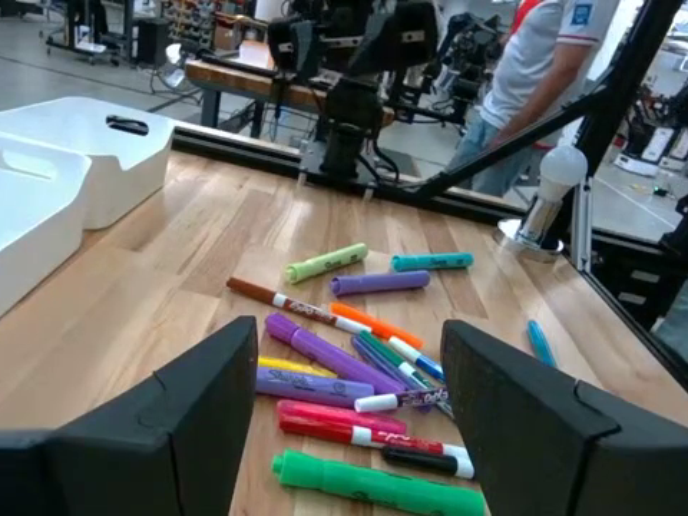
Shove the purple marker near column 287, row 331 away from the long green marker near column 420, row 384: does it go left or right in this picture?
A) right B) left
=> B
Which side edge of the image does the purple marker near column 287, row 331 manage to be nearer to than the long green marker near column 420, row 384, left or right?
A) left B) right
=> A
